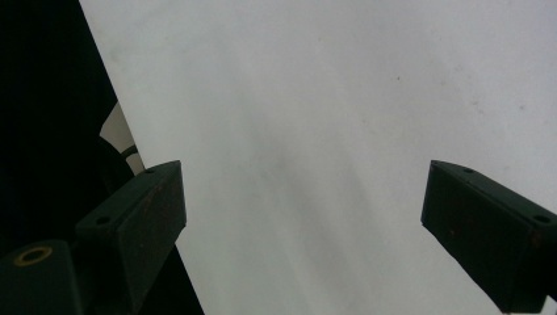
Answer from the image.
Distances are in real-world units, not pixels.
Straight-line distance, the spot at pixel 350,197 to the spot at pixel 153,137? About 13.4 centimetres.
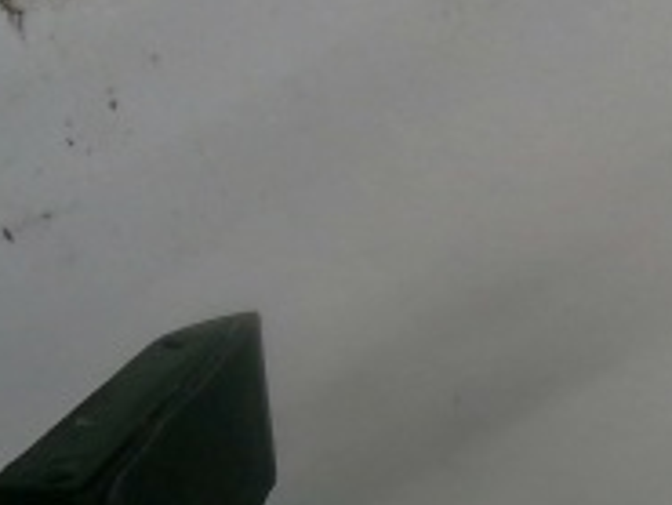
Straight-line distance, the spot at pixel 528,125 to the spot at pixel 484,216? About 2.0 centimetres.
